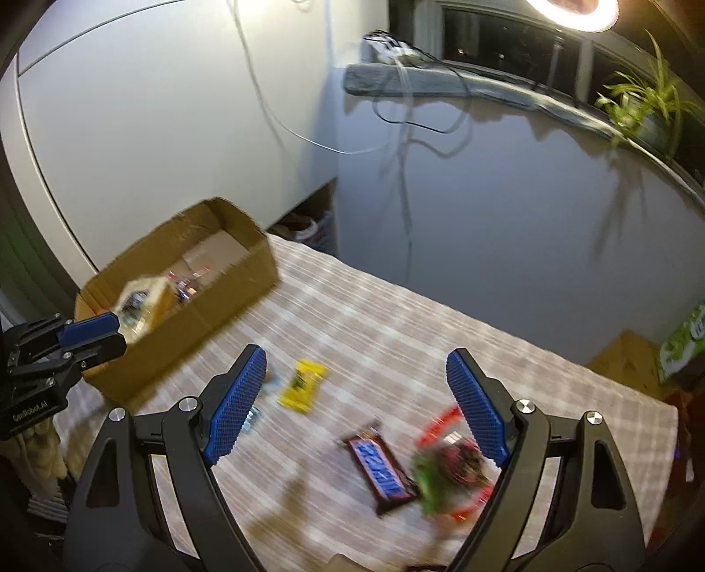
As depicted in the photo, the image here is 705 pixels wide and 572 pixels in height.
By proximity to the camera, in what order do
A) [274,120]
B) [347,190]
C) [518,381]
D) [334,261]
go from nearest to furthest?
[518,381], [334,261], [274,120], [347,190]

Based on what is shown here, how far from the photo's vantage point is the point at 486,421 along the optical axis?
71 millimetres

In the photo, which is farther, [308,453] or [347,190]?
[347,190]

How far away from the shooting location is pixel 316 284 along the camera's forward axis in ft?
0.98

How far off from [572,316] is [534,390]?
0.56 meters

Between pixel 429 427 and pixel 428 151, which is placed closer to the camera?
pixel 429 427

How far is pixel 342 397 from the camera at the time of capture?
213 millimetres

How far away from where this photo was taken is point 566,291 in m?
0.54

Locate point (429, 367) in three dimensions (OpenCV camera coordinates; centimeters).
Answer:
(6.8, 8.1, 22.8)

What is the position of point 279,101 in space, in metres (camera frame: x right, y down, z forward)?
(-0.151, -0.355, 0.450)

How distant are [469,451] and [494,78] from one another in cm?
75.3

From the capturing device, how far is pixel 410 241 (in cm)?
74.6

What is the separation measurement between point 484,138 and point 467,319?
40.8 cm

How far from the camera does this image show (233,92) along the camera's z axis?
0.35 metres

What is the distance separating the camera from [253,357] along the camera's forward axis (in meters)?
0.10

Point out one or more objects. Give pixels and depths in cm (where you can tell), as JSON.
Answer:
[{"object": "brown-and-blue chocolate bar", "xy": [380, 468], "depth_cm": 15.6}, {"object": "red-trimmed clear bag", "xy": [458, 461]}, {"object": "yellow sachet", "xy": [303, 384], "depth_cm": 21.4}]

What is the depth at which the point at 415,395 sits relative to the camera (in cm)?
21.1

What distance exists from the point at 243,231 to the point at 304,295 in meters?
0.12
